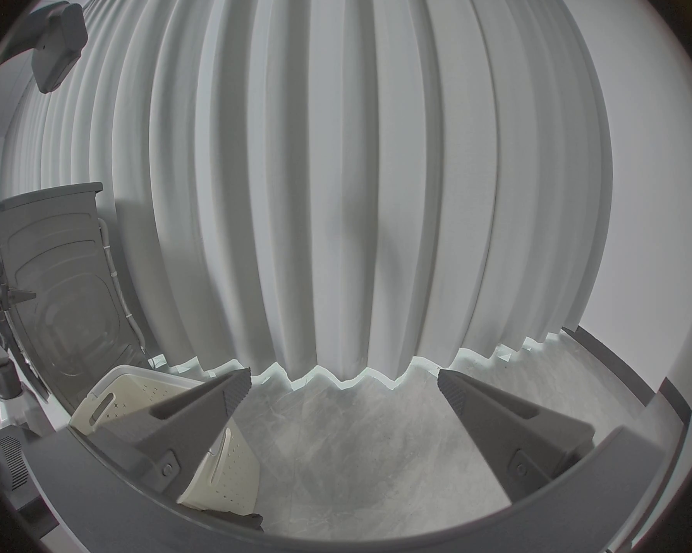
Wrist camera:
Estimate the camera's range to point column 375, row 125. The depth is 50.1 cm.
Work out how far point column 349, row 226 is from point column 413, row 173. Best guess: 23.6 cm.
At what distance from the camera does point column 349, row 226 appear? Approximately 55.7 cm.
Which would the camera see as farther away: point column 385, row 105 or point column 271, row 337? Point column 271, row 337 is farther.
Distance of point column 271, row 337 relative to point column 385, row 105? They're about 89.4 cm apart.
